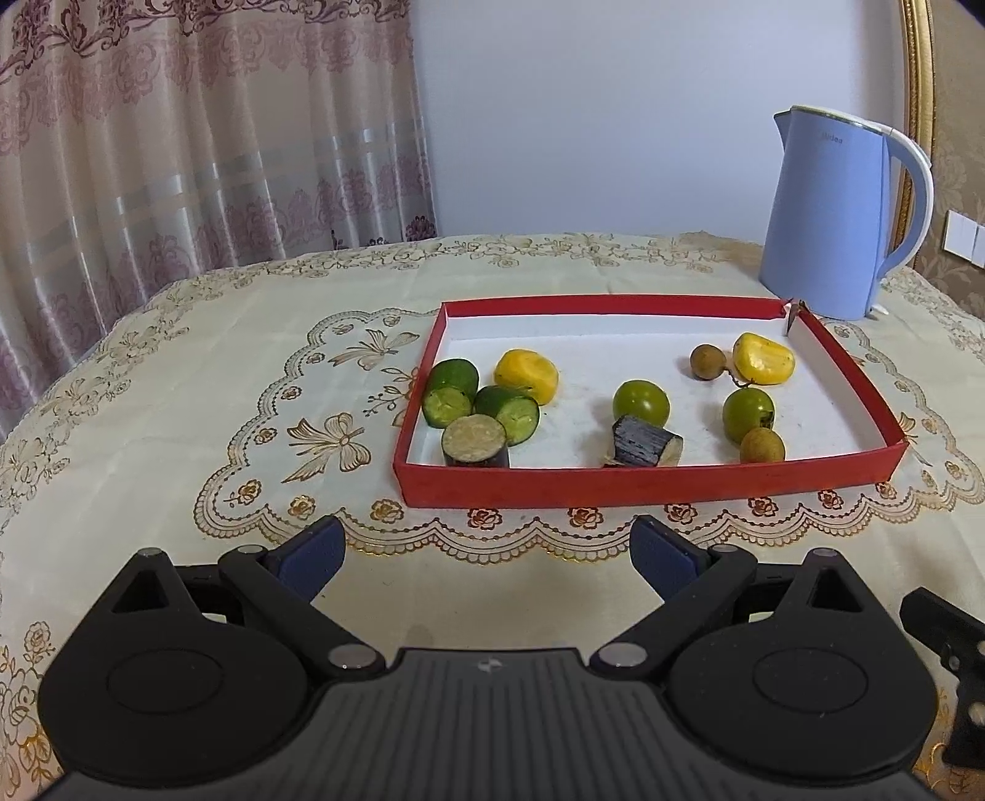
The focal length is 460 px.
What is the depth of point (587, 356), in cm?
34.5
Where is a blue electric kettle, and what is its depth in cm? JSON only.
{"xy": [825, 246], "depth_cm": 37.0}
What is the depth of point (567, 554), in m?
0.214
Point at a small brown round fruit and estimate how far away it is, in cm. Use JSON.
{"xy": [761, 446], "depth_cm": 22.3}
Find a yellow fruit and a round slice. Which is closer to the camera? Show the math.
Yellow fruit: at (524, 371), depth ≈ 29.3 cm
Round slice: at (511, 407), depth ≈ 25.9 cm
Comparison: 25.9 < 29.3
Closer: round slice
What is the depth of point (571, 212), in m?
1.164
